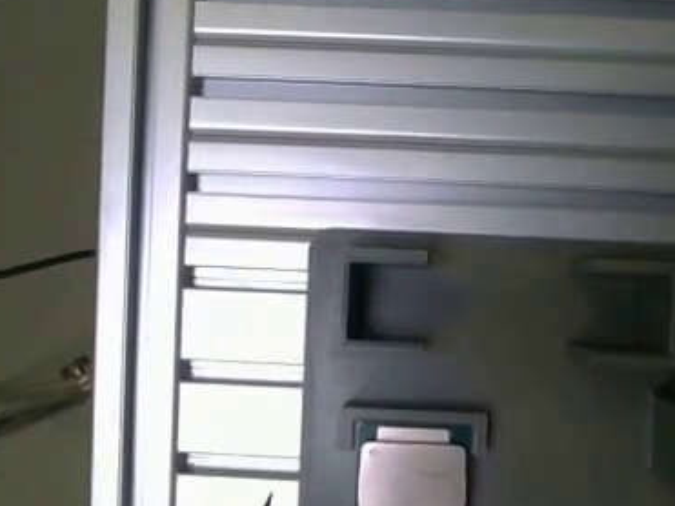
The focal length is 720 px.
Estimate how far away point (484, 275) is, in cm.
29.5
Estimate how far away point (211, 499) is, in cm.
30.7
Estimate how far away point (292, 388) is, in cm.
30.4
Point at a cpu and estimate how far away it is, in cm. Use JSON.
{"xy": [412, 486], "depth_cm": 28.3}
